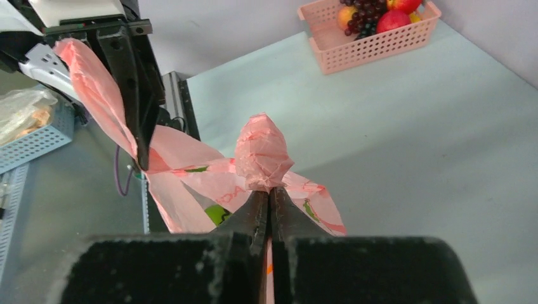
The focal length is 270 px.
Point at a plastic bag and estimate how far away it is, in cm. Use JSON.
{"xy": [25, 104], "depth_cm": 65.3}
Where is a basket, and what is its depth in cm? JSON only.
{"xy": [341, 53], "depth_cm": 64.7}
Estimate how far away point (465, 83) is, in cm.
59.8
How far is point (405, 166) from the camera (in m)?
0.528
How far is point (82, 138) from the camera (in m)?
0.776
